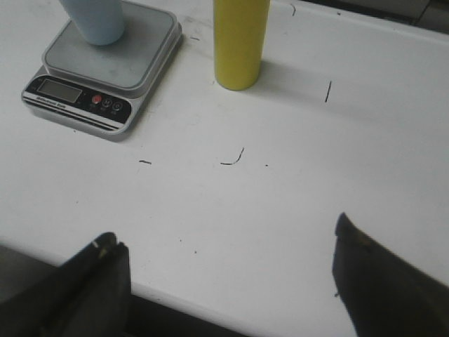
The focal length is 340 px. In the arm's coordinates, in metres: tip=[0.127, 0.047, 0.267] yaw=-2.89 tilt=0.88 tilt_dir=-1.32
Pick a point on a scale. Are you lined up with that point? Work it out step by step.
Scale: pixel (92, 89)
Spot straight below the gripper: (231, 324)
Error right in the picture: about -0.171 m
Error up in the picture: about 0.270 m
Picture right, in the arm's axes = (cos(yaw), sin(yaw)) = (cos(-2.89), sin(-2.89)) = (-0.969, -0.249)
Picture up, in the arm's axes = (-sin(yaw), cos(yaw)) = (0.249, -0.969)
Move = error right * picture right + error up * picture up = -0.171 * (-0.969, -0.249) + 0.270 * (0.249, -0.969) = (0.233, -0.219) m
Target = tip + move = (0.127, 0.047) + (0.233, -0.219) = (0.360, -0.172) m
Distance to move = sqrt(0.233^2 + (-0.219)^2) = 0.320 m
Lined up (within 0.02 m)? 0.320 >= 0.02, so no
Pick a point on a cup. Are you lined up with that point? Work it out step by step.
Cup: pixel (239, 19)
Spot straight below the gripper: (231, 324)
Error right in the picture: about 0.014 m
Error up in the picture: about 0.281 m
Picture right, in the arm's axes = (cos(yaw), sin(yaw)) = (cos(-2.89), sin(-2.89)) = (-0.969, -0.249)
Picture up, in the arm's axes = (-sin(yaw), cos(yaw)) = (0.249, -0.969)
Move = error right * picture right + error up * picture up = 0.014 * (-0.969, -0.249) + 0.281 * (0.249, -0.969) = (0.056, -0.276) m
Target = tip + move = (0.127, 0.047) + (0.056, -0.276) = (0.183, -0.229) m
Distance to move = sqrt(0.056^2 + (-0.276)^2) = 0.282 m
Lined up (within 0.02 m)? 0.282 >= 0.02, so no
